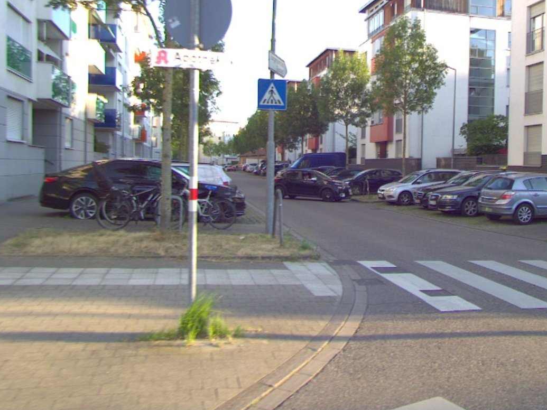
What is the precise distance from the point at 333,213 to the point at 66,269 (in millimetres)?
11503

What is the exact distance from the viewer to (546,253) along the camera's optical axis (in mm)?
9496

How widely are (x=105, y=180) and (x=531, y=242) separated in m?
8.98

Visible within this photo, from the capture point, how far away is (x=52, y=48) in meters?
23.0

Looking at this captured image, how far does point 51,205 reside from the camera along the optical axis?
41.6 feet

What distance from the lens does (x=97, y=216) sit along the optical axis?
34.6ft

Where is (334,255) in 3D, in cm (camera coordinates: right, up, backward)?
(105, -82, -884)

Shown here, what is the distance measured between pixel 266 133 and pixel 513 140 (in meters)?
36.8

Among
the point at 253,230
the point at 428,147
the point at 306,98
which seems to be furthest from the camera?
the point at 306,98

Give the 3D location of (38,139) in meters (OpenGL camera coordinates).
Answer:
(-9.82, 2.70, -23.20)

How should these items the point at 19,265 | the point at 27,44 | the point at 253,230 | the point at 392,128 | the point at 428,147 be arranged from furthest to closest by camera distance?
the point at 392,128, the point at 428,147, the point at 27,44, the point at 253,230, the point at 19,265

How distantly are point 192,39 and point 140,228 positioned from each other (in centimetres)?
721

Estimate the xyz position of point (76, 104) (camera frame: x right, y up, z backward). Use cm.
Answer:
(-972, 484, -2708)

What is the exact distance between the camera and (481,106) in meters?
40.2

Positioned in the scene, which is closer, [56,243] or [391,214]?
[56,243]

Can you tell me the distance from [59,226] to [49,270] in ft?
14.2

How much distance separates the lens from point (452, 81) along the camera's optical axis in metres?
37.5

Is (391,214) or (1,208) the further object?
(391,214)

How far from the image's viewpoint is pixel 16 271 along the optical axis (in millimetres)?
6693

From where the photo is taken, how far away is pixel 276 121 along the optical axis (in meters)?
49.8

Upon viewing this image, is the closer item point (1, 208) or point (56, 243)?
point (56, 243)

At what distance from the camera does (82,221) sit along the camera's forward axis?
39.4 ft

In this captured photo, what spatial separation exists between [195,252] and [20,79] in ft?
43.9
